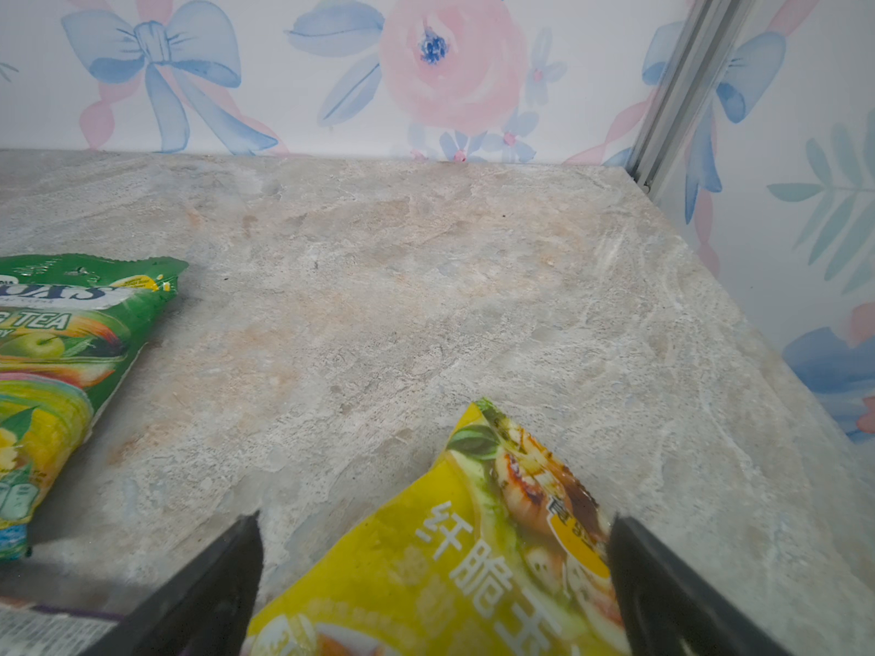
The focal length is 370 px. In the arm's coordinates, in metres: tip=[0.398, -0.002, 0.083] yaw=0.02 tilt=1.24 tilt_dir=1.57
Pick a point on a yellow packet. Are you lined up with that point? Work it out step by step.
Yellow packet: pixel (452, 573)
Where the gripper would land if it went straight down: (426, 577)
Error right in the picture ≈ 0.009 m
Error up in the picture ≈ 0.001 m
Picture right, in the arm's axes = (cos(yaw), sin(yaw)) = (cos(0.02), sin(0.02)) = (1.000, 0.020)
Picture up, in the arm's axes = (-sin(yaw), cos(yaw)) = (-0.020, 1.000)
Move = error right · picture right + error up · picture up = 0.009 · (1.000, 0.020) + 0.001 · (-0.020, 1.000) = (0.009, 0.001) m
Goal = tip + move = (0.398, -0.002) + (0.009, 0.001) = (0.407, -0.001) m
Distance to move = √(0.009² + 0.001²) = 0.009 m
Lined up (within 0.02 m)? 0.009 < 0.02, so yes
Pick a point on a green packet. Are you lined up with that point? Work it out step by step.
Green packet: pixel (25, 351)
Where the gripper would land if it went straight down: (426, 577)
Error right in the picture ≈ -0.187 m
Error up in the picture ≈ 0.085 m
Picture right, in the arm's axes = (cos(yaw), sin(yaw)) = (cos(0.02), sin(0.02)) = (1.000, 0.020)
Picture up, in the arm's axes = (-sin(yaw), cos(yaw)) = (-0.020, 1.000)
Move = error right · picture right + error up · picture up = -0.187 · (1.000, 0.020) + 0.085 · (-0.020, 1.000) = (-0.189, 0.081) m
Goal = tip + move = (0.398, -0.002) + (-0.189, 0.081) = (0.209, 0.079) m
Distance to move = √((-0.189)² + 0.081²) = 0.206 m
Lined up (within 0.02 m)? 0.206 ≥ 0.02, so no
